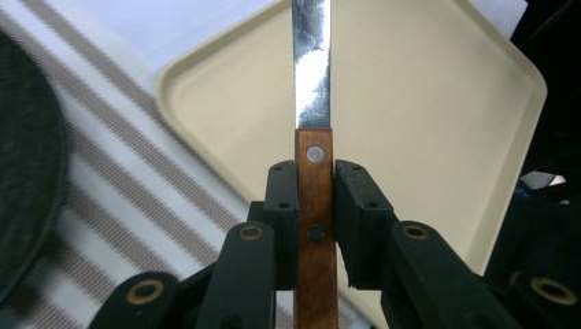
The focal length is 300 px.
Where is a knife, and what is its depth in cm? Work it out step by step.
Position in the image: (315, 292)
Opposite edges: (296, 164), (332, 164)
Apparent span = 332 - 296 = 36 px
Physical span ≈ 1.2 cm
Depth = focal length × physical span / apparent span = 300 × 1.2 / 36 = 10.0 cm
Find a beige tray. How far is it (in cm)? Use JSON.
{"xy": [439, 91], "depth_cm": 30.8}
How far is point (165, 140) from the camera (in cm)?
19.2
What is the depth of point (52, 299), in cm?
14.7
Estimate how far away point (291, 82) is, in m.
0.243
